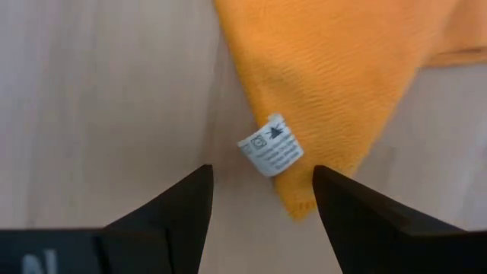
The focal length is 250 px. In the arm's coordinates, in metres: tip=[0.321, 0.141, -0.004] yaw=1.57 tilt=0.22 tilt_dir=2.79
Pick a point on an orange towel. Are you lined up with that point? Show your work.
Orange towel: pixel (330, 54)
Where the gripper would land: (266, 179)
Gap right in the image ≈ 0.025 m
Gap up in the image ≈ 0.054 m
Image right, in the arm's axes = (cos(yaw), sin(yaw)) = (cos(1.57), sin(1.57)) = (0.001, 1.000)
Image up, in the arm's axes = (-sin(yaw), cos(yaw)) = (-1.000, 0.001)
Move = gap right · image right + gap up · image up = 0.025 · (0.001, 1.000) + 0.054 · (-1.000, 0.001) = (-0.054, 0.025) m
Goal = tip + move = (0.321, 0.141) + (-0.054, 0.025) = (0.267, 0.166) m
Distance to move = √((-0.054)² + 0.025²) = 0.060 m
Lined up (within 0.02 m)? 0.060 ≥ 0.02, so no
